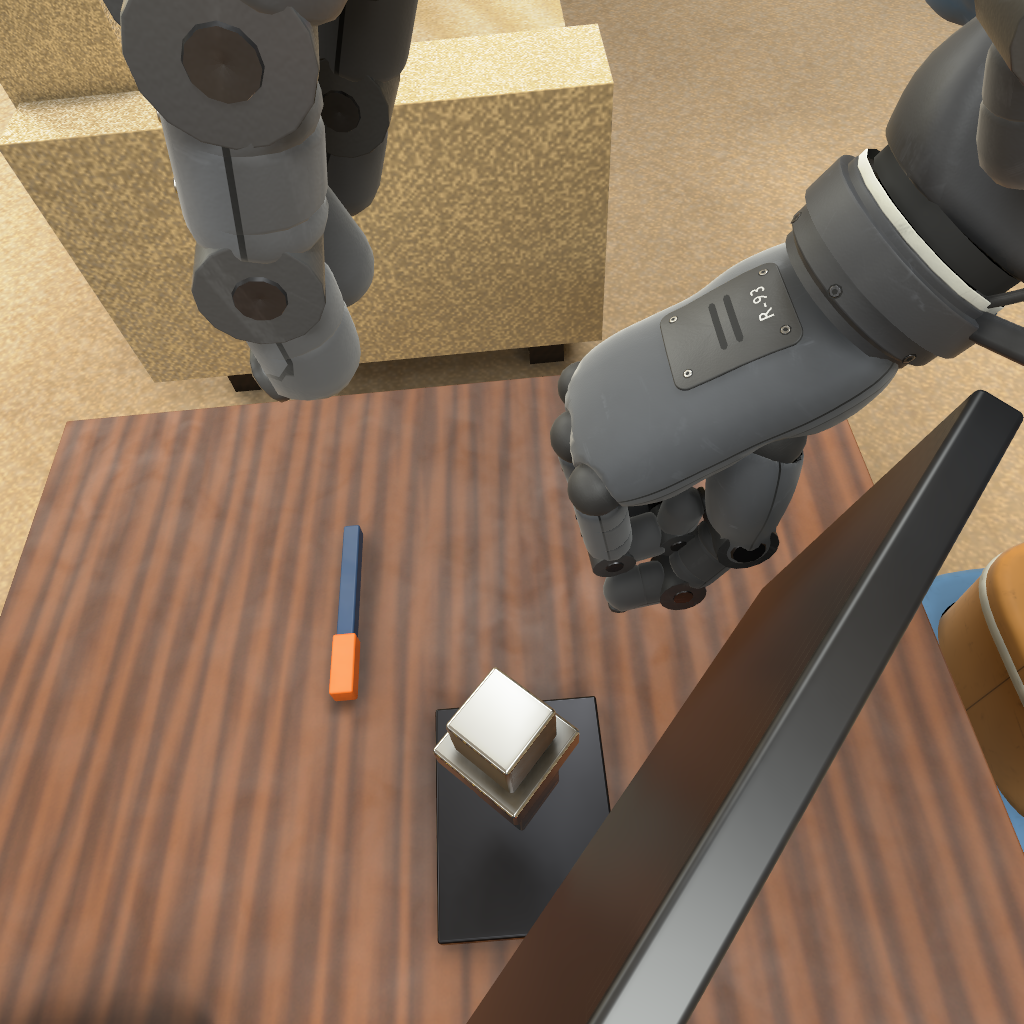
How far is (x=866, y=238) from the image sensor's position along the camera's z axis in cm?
19.5

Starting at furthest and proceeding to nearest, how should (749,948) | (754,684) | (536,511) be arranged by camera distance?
(536,511)
(749,948)
(754,684)

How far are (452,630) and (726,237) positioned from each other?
1743 millimetres

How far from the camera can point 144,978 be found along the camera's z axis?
44.8 centimetres

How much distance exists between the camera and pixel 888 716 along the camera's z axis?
504 mm

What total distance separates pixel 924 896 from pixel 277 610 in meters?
0.469

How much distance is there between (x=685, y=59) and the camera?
2486 mm

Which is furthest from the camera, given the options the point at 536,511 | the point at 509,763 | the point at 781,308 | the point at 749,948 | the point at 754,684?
the point at 536,511

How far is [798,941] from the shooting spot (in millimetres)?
437

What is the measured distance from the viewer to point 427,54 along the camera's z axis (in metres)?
1.158

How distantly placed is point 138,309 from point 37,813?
1082mm

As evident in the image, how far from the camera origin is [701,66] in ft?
8.055

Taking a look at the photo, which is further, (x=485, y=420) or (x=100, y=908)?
(x=485, y=420)

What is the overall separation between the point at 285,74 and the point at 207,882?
1.701 feet

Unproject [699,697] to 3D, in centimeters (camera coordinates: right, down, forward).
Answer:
(6.4, 6.3, 25.6)

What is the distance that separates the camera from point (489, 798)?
1.109ft

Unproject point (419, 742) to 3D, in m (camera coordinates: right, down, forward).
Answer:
(-0.063, 0.157, 0.515)

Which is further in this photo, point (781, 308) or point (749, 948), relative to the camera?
point (749, 948)

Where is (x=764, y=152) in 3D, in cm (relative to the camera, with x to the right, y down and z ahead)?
(72.8, -103.7, 217.4)

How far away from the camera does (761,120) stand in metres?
2.264

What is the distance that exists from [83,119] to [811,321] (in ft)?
4.160

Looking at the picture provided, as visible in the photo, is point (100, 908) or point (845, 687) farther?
point (100, 908)

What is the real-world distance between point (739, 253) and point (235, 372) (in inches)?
50.35
